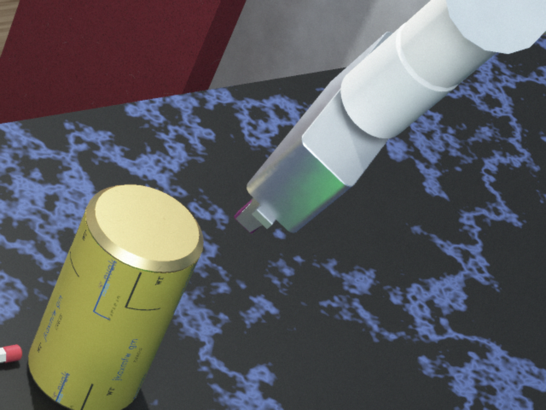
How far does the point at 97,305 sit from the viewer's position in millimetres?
1111

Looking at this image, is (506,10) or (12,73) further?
(12,73)

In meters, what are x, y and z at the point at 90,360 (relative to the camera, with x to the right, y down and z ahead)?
(-0.099, 0.084, 1.134)

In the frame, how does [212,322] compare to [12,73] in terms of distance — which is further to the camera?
[12,73]

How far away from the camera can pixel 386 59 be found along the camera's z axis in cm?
104.6

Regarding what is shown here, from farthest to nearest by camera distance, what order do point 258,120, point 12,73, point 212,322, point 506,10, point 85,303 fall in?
point 12,73
point 258,120
point 212,322
point 85,303
point 506,10

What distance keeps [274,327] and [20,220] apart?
16.7 centimetres

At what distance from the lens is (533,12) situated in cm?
96.9

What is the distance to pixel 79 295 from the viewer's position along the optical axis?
3.662 ft

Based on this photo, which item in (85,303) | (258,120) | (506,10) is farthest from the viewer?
(258,120)

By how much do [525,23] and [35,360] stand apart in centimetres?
35.7

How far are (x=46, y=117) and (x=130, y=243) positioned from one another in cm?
27.2

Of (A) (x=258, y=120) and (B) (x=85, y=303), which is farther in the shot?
(A) (x=258, y=120)

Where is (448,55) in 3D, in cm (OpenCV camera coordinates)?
(8.6, -7.3, 101.9)

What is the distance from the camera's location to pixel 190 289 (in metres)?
1.273

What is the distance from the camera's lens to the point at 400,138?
146.8 cm

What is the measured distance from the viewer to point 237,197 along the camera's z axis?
135.5cm

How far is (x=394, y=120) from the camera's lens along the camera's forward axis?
3.486ft

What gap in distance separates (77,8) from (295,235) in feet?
3.447

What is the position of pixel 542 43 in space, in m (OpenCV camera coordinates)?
(0.210, -0.126, 1.629)

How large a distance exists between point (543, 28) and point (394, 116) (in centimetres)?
11.6

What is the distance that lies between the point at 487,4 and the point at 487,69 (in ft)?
1.962

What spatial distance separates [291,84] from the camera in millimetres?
1470
